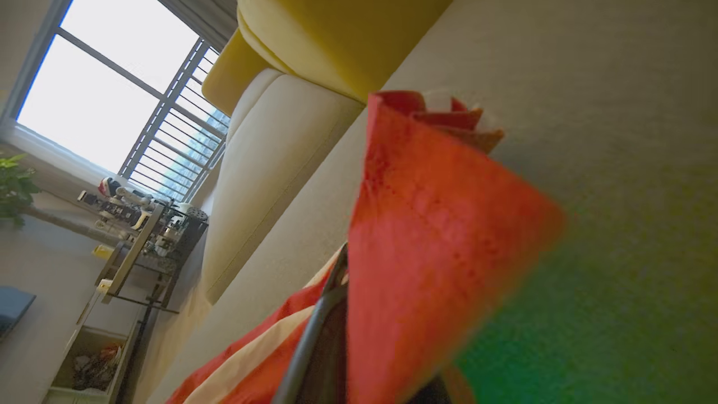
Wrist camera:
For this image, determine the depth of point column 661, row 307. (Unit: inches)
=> 3.4 inches
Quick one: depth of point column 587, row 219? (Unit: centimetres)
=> 11.1 centimetres
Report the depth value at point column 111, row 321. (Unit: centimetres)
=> 212.8 centimetres
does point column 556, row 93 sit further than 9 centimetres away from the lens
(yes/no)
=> yes
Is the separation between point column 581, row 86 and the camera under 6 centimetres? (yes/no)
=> no
